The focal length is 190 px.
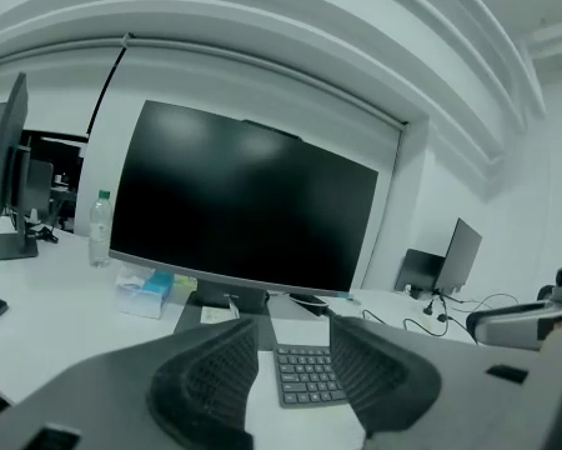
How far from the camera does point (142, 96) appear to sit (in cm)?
73.4

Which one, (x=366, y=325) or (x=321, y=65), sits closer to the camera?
(x=366, y=325)

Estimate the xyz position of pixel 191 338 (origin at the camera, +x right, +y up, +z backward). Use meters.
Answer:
(-0.036, -0.045, -0.064)

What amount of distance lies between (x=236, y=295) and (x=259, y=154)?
0.333 meters

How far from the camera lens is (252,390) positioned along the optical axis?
242 mm

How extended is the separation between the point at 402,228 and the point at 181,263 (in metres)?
1.063

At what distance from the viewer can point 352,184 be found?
1.332 feet

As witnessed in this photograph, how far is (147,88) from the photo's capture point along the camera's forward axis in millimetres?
731

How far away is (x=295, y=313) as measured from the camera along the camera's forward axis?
523 millimetres

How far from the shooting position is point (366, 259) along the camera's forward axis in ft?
3.669

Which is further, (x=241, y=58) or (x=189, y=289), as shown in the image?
(x=241, y=58)

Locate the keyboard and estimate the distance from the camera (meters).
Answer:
[307,373], 0.284 meters

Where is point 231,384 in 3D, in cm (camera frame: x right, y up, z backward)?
(-2.2, -7.0, -6.7)

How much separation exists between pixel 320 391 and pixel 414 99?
1316mm

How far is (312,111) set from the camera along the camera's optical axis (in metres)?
0.917

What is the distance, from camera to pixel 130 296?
0.319 metres

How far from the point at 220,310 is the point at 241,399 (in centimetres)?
39.2

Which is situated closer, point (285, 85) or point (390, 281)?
point (285, 85)
